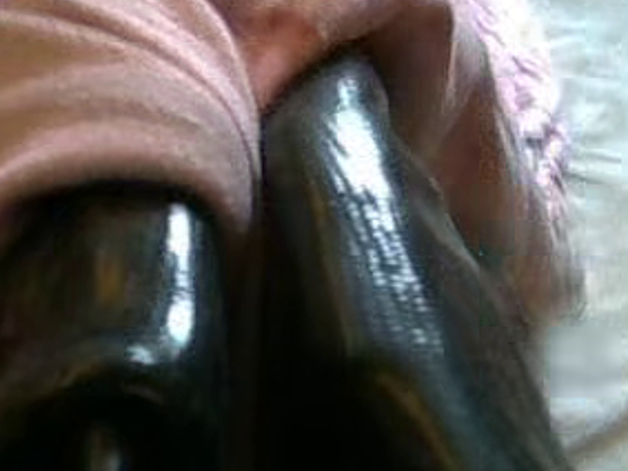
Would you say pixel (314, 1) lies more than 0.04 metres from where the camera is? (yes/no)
yes

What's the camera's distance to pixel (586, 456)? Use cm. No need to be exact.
51 centimetres.

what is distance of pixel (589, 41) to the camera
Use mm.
Approximately 891 millimetres.

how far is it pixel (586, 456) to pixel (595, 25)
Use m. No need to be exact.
Looks like 0.54 metres.

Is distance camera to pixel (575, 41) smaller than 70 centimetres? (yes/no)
no

